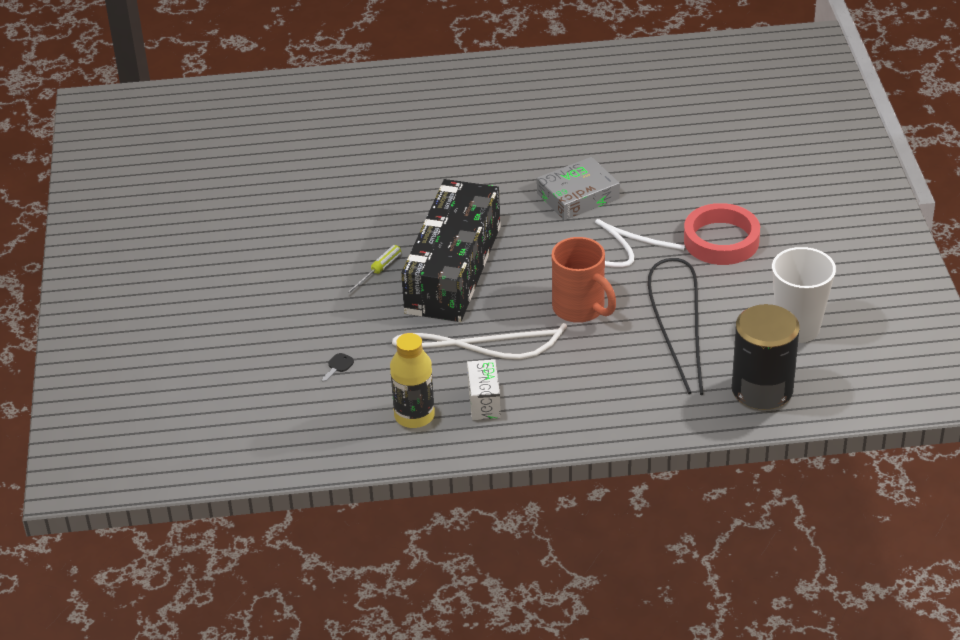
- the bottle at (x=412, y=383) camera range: 2.4 metres
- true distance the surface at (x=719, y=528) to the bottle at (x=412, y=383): 1.2 metres
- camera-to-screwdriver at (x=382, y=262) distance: 2.6 metres
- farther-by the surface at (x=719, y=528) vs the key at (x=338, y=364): 0.9 metres
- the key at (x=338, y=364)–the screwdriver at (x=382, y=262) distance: 0.2 metres
